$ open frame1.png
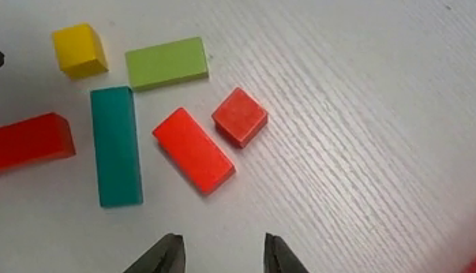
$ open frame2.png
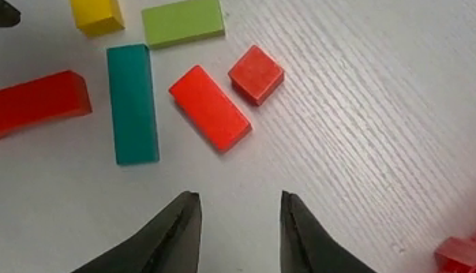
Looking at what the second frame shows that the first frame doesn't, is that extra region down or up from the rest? Down
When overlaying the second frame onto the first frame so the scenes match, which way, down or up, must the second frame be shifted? Down
